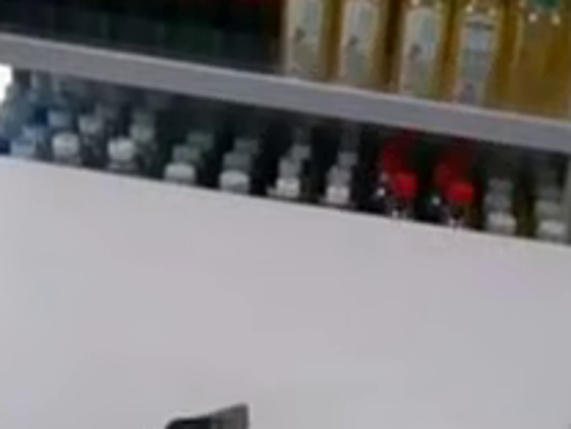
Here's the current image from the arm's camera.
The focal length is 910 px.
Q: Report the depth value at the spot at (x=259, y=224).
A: 0.600m or so.
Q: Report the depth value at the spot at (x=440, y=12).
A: 1.092m or so.
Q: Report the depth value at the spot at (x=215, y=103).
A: 1.420m or so.
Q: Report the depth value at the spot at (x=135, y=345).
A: 0.470m or so.
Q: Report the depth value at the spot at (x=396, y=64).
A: 1.137m or so.
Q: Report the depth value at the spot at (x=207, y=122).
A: 1.388m or so.
